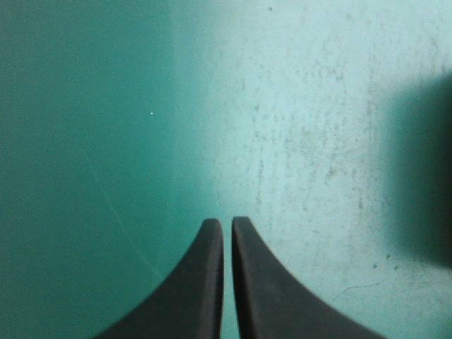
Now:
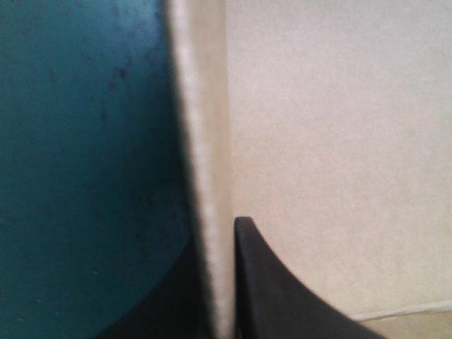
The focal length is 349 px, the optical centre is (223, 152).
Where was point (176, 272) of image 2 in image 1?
on the gripper
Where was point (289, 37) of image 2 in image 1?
out of view
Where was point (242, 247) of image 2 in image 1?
on the gripper
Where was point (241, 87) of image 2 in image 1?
out of view
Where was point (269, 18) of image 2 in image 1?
out of view
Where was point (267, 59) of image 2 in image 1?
out of view
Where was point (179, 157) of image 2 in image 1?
out of view
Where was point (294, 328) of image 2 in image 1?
on the gripper
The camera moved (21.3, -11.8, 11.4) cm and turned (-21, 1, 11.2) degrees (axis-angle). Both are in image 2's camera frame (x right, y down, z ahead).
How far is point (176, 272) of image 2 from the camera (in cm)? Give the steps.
In image 1: it moves with the camera, so can't triangulate
Depth by eye ~ 8.3 cm
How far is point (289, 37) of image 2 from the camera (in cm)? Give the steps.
In image 1: out of view, so can't triangulate
Depth by eye ~ 14.2 cm
